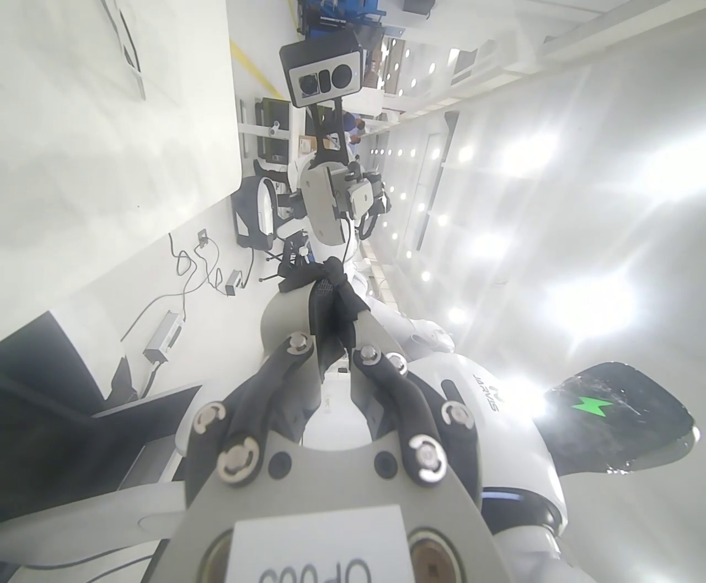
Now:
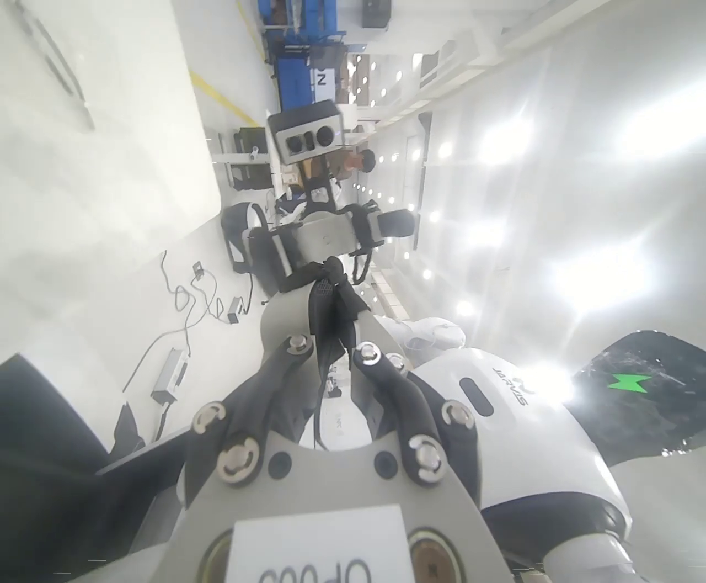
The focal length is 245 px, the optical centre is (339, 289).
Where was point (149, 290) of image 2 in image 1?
[153, 251]
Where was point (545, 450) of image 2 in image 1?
[506, 451]
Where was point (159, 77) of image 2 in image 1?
[203, 48]
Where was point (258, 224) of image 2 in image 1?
[267, 200]
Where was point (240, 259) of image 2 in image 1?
[245, 233]
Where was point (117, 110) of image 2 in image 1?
[164, 80]
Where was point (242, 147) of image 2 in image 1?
[262, 118]
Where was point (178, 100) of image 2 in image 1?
[216, 72]
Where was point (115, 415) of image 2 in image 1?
[114, 366]
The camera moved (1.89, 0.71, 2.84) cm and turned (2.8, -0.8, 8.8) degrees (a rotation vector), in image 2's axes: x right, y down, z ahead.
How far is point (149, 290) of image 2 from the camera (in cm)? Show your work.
Match in image 1: (153, 251)
Lens distortion: small
Corrected for the turn = (153, 251) rotated by (-2.8, 0.8, -8.8) degrees = (156, 292)
Shift in x = 156 − 149 = 7 px, too small to triangulate
Depth ≈ 125.7 cm
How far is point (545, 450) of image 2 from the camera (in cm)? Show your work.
Match in image 1: (506, 451)
Lens distortion: small
Corrected for the turn = (506, 451) rotated by (-2.8, 0.8, -8.8) degrees = (541, 441)
Shift in y = 441 − 450 = -9 px, too small to triangulate
Depth ≈ 32.5 cm
